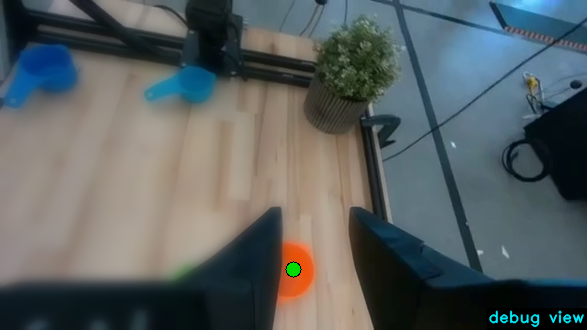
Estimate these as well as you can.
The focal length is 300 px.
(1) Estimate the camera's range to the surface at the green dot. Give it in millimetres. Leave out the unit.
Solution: 490
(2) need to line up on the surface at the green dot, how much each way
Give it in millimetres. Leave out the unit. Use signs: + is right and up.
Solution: [-7, -274]
